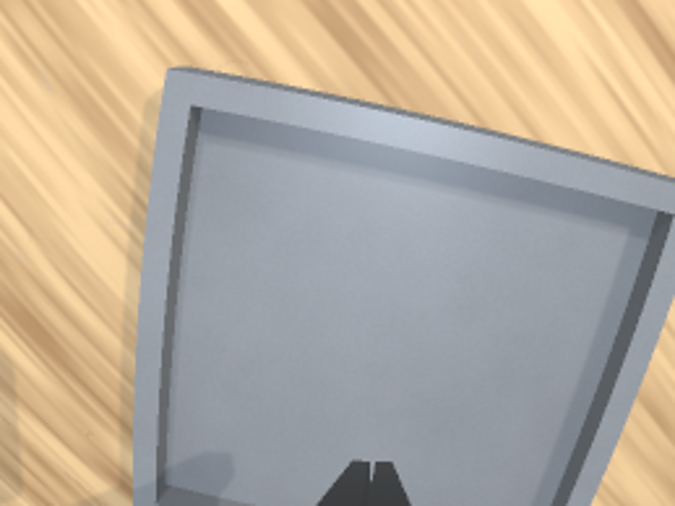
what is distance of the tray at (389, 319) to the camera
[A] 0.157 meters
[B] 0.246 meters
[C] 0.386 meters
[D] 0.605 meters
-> A
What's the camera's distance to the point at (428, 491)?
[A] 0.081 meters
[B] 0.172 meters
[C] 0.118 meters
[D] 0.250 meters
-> B
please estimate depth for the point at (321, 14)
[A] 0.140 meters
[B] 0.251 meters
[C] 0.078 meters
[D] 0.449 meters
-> A
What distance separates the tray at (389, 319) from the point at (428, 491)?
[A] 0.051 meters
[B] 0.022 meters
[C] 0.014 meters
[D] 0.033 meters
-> A
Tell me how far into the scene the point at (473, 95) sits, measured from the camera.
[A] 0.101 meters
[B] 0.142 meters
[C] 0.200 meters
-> B
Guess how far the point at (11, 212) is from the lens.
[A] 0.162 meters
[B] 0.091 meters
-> A
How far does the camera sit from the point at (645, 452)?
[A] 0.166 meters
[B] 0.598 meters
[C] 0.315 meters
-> A
